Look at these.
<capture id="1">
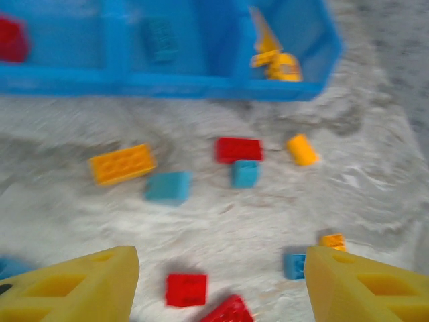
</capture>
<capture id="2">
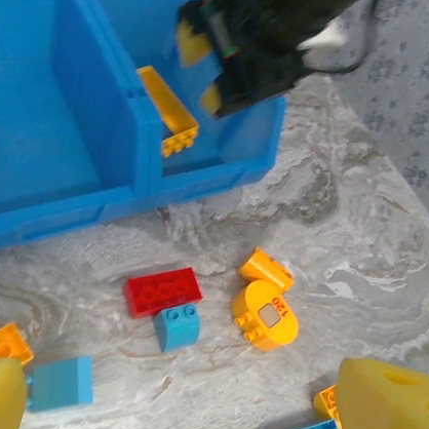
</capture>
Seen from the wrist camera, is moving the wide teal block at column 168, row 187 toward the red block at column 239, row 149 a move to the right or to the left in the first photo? right
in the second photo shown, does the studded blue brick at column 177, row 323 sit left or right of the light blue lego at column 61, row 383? right
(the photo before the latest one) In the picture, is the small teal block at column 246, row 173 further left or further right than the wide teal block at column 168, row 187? right
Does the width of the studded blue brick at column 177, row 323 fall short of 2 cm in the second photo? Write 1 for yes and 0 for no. 0
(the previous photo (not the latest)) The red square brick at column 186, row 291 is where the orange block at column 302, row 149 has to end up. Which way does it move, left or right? left
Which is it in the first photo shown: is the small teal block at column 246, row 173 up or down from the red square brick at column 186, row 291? up
